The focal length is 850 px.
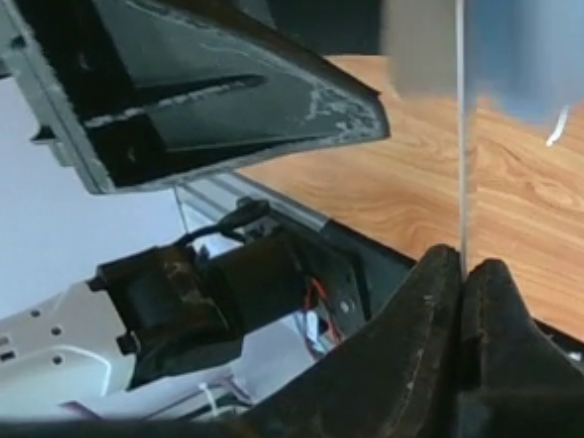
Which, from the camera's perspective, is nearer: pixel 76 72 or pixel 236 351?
pixel 76 72

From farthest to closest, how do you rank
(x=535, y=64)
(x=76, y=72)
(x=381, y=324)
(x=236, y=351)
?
(x=236, y=351)
(x=535, y=64)
(x=76, y=72)
(x=381, y=324)

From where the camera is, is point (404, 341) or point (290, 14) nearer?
point (404, 341)

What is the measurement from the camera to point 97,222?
3.019 ft

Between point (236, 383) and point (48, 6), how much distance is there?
0.654 metres

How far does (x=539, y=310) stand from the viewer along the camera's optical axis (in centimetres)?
40.6

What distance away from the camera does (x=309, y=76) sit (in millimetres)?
227

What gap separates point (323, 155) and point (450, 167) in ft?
0.499

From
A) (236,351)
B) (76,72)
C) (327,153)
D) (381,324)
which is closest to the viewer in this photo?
(381,324)

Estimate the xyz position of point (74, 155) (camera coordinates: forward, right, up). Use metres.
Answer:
(0.251, -0.057, 0.018)

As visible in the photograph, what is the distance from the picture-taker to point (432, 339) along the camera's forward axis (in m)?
0.102

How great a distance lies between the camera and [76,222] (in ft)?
2.991

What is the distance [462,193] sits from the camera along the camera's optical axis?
1.353 ft

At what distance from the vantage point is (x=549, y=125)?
13.58 inches

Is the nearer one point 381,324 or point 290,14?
point 381,324

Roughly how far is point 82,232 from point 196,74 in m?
0.704

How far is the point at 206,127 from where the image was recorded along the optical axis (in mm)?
249

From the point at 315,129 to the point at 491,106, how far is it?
6.54 inches

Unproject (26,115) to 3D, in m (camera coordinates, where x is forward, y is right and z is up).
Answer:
(0.864, -0.238, 0.098)

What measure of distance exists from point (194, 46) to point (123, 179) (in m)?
0.045

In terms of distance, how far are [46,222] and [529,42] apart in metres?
0.699

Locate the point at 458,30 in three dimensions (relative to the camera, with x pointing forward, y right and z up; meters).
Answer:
(0.272, 0.054, 0.062)

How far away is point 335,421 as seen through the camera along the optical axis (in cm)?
8.0
